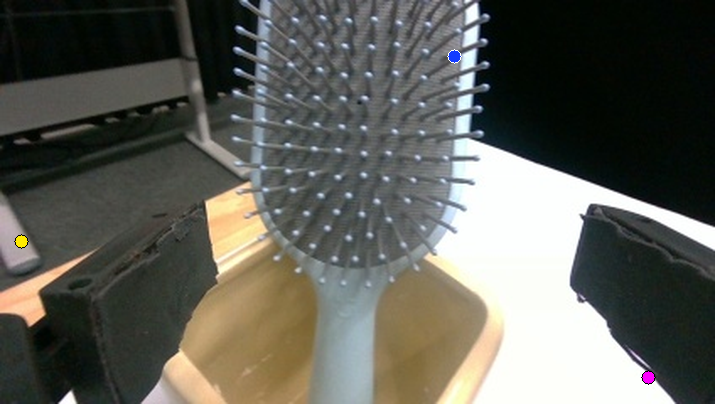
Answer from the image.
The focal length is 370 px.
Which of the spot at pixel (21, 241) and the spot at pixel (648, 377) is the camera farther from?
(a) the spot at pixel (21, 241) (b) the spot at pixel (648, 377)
(a)

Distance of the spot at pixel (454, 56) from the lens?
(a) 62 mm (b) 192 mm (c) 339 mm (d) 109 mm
(d)

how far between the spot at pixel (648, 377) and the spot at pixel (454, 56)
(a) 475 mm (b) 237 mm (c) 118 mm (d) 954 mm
(b)

